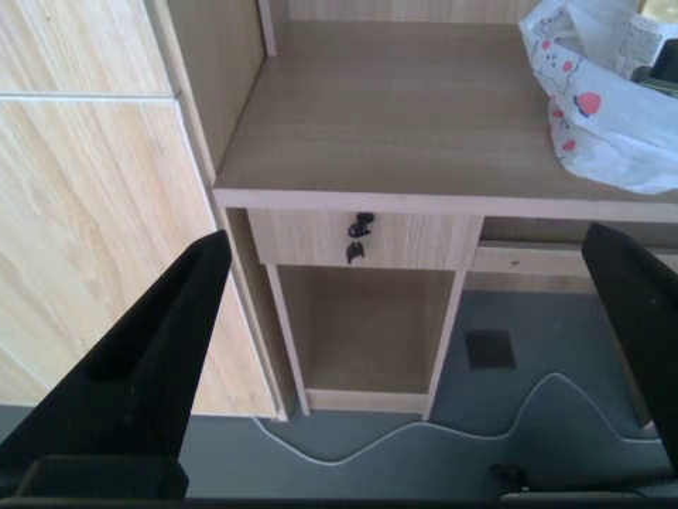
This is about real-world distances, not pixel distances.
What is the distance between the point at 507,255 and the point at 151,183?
17.85 inches

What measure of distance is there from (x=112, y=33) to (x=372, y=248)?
1.188 ft

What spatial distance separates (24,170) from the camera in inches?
21.26

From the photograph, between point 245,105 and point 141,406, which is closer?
point 141,406

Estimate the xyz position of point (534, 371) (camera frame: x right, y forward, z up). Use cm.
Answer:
(48.2, 111.3, -28.7)

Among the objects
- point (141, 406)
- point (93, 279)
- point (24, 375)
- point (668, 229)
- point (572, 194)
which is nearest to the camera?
point (141, 406)

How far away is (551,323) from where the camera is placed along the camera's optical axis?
1191 mm

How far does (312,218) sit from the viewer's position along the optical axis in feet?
1.906

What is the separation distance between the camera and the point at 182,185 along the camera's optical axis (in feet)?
1.780

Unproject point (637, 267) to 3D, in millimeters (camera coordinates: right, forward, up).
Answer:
(71, 107, -3)

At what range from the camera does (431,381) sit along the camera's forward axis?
91.4 centimetres

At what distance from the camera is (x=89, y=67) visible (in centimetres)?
44.7

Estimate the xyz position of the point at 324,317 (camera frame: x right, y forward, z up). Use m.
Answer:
(-0.032, 1.091, -0.149)

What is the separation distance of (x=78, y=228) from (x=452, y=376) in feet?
2.812

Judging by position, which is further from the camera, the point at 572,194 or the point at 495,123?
the point at 495,123

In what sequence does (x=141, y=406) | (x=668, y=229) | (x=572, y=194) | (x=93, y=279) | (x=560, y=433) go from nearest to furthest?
1. (x=141, y=406)
2. (x=572, y=194)
3. (x=668, y=229)
4. (x=93, y=279)
5. (x=560, y=433)

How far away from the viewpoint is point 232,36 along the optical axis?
600mm

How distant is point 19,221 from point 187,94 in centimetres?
29.8

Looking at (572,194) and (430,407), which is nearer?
(572,194)

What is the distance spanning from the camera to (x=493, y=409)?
1061 mm

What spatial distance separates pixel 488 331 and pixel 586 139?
2.439ft

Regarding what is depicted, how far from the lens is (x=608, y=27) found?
61.0 cm

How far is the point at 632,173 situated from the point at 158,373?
22.13 inches
